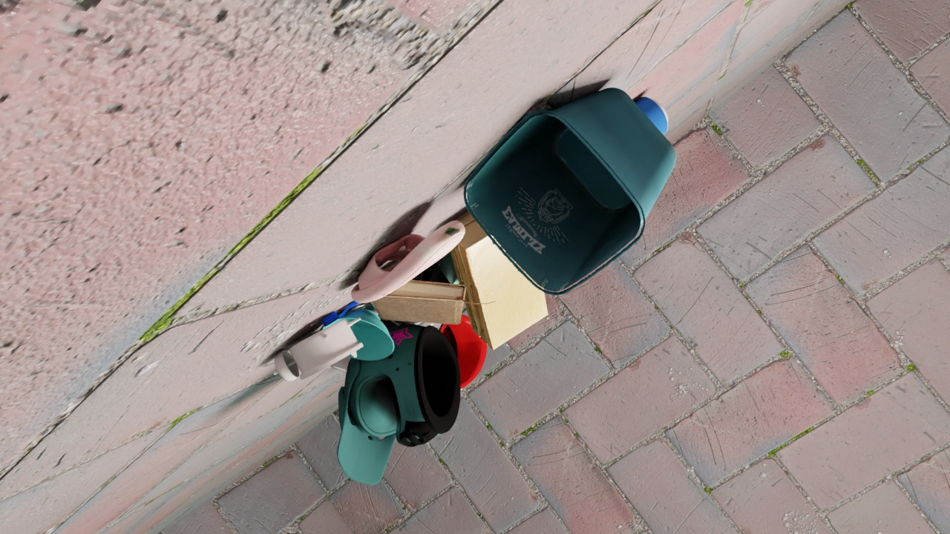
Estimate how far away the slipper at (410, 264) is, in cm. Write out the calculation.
Opposite edges: (351, 297), (462, 223)
True span across the view ≈ 17.8 cm
Apparent span = √((462 - 351)² + (297 - 223)²) = 133 px
Focal length ≈ 680 px
Depth = focal length × true span / apparent span = 680 × 17.8 / 133 = 91.0 cm
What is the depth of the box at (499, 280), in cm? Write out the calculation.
Opposite edges: (458, 218), (548, 314)
True span across the view ≈ 21.8 cm
Apparent span = √((548 - 458)² + (314 - 218)²) = 132 px
Depth = focal length × true span / apparent span = 680 × 21.8 / 132 = 112.3 cm
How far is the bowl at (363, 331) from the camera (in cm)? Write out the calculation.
Opposite edges: (335, 311), (384, 358)
True span across the view ≈ 11.4 cm
Apparent span = √((384 - 335)² + (358 - 311)²) = 68 px
Depth = focal length × true span / apparent span = 680 × 11.4 / 68 = 114.0 cm
